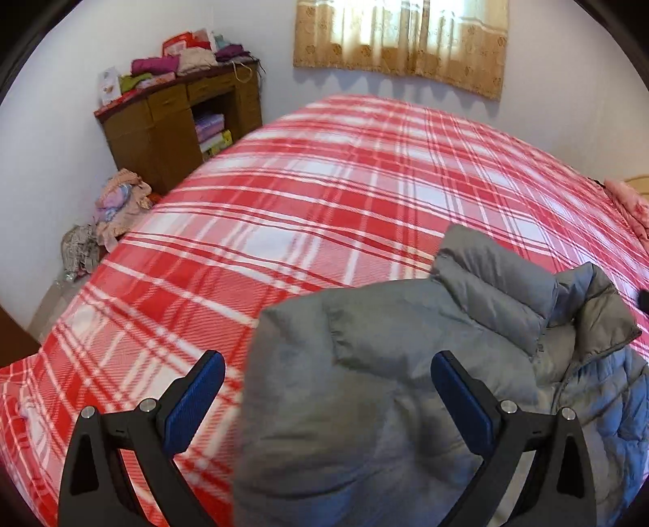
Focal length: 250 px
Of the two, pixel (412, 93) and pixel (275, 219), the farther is pixel (412, 93).
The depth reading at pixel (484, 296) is 0.164 meters.
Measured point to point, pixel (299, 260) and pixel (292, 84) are 1.964 meters apart.
